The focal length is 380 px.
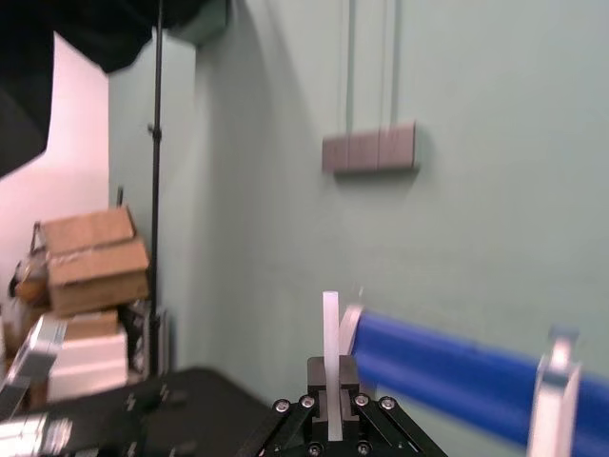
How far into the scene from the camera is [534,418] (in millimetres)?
271

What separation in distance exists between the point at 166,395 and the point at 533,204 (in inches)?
25.14

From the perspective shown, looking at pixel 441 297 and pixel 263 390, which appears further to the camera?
pixel 263 390

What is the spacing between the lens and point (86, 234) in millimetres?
1624

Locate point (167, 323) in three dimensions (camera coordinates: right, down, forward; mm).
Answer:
(-650, 411, 1732)

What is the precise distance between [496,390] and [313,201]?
750mm

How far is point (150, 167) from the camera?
6.174 feet

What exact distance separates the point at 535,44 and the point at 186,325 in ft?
4.922

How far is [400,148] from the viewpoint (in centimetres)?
77.2

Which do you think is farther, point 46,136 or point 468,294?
point 46,136

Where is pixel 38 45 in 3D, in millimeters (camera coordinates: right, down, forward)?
(-765, -538, 1054)

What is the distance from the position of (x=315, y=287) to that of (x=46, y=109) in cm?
93.8

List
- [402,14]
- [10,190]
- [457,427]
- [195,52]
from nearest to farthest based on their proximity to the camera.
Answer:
[457,427] → [402,14] → [195,52] → [10,190]

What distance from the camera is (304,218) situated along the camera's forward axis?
1.039 meters

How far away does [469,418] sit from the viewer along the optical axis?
0.321 m

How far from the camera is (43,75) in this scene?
1.069 m

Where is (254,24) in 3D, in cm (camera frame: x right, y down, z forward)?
(-17.0, -66.7, 118.1)

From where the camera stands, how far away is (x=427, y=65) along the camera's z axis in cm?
76.0

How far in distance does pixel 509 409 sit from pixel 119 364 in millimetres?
1633

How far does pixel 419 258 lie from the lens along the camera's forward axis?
2.590ft

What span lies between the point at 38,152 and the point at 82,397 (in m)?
0.742

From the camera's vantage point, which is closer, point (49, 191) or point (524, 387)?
point (524, 387)

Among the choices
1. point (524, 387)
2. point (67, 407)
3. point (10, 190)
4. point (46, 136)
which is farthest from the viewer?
point (10, 190)
